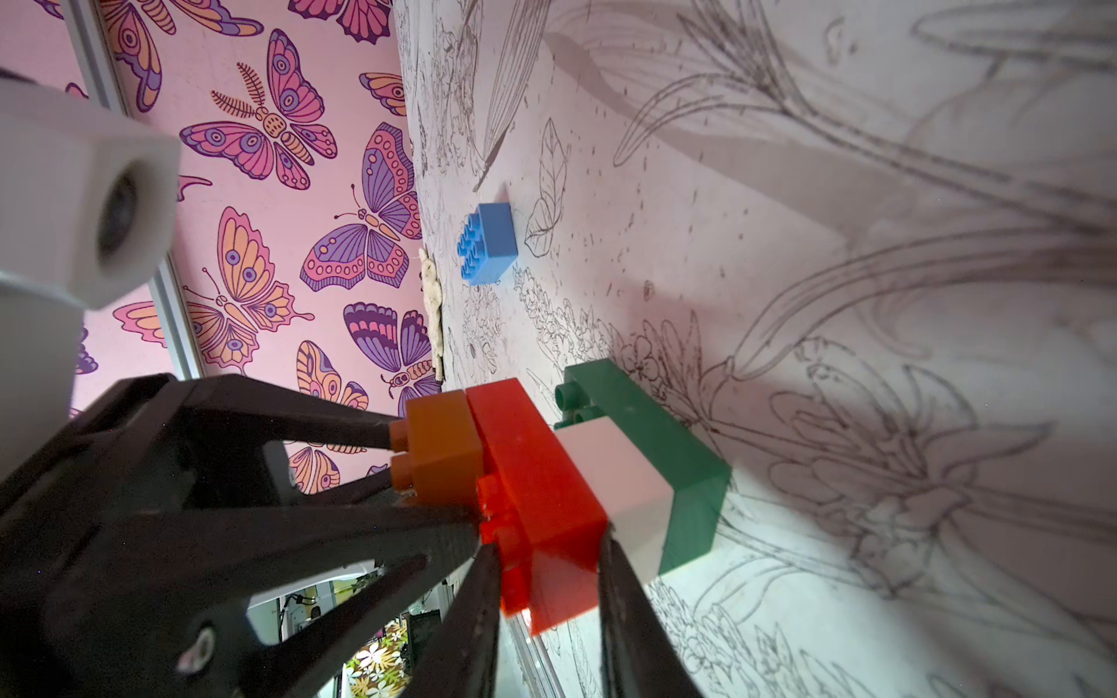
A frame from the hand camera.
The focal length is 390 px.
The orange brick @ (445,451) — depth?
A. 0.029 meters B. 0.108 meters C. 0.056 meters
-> B. 0.108 meters
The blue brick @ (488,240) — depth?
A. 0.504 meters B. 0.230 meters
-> B. 0.230 meters
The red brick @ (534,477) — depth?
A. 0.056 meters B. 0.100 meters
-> B. 0.100 meters
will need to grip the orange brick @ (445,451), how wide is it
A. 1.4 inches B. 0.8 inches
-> B. 0.8 inches
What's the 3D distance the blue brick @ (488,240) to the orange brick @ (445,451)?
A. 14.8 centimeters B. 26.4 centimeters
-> A. 14.8 centimeters
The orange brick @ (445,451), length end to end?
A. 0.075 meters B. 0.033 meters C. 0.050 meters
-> B. 0.033 meters
